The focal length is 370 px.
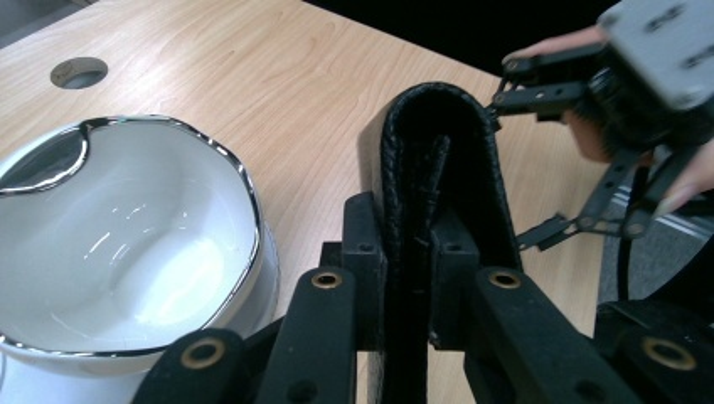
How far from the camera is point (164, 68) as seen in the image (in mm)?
374

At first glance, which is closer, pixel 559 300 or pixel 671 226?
pixel 559 300

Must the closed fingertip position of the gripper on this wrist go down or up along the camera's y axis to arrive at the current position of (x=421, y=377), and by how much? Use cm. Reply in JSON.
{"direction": "down", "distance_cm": 3.4}

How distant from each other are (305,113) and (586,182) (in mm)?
281

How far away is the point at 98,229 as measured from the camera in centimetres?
22.0

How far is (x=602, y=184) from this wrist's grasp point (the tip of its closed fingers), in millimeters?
156

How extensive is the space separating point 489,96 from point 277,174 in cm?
25.4

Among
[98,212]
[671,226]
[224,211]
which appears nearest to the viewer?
[98,212]

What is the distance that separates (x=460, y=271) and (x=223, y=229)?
0.209m

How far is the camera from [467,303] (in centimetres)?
7.8

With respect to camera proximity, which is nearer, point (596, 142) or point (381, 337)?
point (381, 337)

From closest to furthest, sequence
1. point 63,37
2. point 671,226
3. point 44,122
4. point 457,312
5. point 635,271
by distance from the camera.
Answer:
point 457,312, point 44,122, point 63,37, point 635,271, point 671,226

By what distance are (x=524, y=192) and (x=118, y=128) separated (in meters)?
0.316

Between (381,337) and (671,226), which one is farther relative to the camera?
(671,226)

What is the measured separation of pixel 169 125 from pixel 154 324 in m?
0.123

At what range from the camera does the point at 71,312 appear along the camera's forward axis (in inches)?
7.95

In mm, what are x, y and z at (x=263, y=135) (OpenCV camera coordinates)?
(-87, -62, 339)

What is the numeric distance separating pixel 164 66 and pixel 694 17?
412mm

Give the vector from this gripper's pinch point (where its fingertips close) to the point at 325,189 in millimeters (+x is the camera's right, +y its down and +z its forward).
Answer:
(-37, -19, 201)

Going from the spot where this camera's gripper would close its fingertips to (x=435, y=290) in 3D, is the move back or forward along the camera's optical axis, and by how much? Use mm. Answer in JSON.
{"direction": "back", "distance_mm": 32}

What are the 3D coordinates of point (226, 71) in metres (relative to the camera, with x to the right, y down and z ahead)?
(-0.137, -0.137, 0.381)

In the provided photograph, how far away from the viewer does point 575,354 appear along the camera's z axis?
0.054 m

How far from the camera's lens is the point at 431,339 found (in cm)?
8.4

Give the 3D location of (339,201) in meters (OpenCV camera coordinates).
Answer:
(-0.015, -0.001, 0.309)

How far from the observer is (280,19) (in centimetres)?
44.3

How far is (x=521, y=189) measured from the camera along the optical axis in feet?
1.106

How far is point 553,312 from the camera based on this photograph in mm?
63
